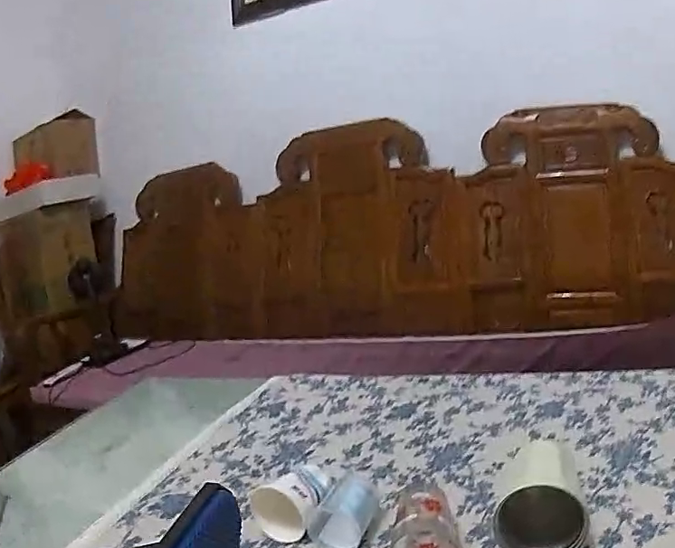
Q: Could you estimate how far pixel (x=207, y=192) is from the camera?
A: 2064 millimeters.
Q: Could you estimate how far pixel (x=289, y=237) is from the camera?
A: 1890 millimeters.
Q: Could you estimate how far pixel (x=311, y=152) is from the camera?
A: 1857 millimeters.
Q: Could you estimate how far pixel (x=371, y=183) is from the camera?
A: 1761 millimeters.
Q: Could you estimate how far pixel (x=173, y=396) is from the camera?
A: 1123 millimeters.
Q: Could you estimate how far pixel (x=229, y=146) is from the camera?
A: 2040 millimeters.
